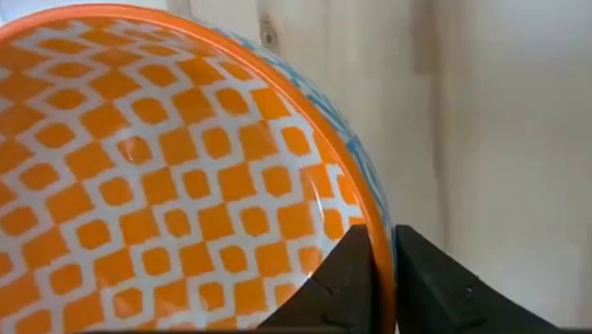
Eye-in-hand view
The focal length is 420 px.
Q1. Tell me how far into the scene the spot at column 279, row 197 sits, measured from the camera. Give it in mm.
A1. 142 millimeters.

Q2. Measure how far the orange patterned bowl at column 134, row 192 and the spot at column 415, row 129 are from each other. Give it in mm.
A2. 109 millimeters.

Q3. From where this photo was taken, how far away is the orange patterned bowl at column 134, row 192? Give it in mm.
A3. 150 millimeters.

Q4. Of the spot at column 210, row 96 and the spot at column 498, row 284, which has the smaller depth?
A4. The spot at column 210, row 96.

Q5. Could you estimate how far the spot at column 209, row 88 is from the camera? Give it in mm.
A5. 129 millimeters.

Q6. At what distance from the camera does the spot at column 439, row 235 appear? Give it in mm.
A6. 178 millimeters.

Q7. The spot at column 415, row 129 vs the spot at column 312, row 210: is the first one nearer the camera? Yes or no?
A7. No.

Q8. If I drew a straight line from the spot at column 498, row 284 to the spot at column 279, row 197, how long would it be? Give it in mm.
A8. 108 millimeters.

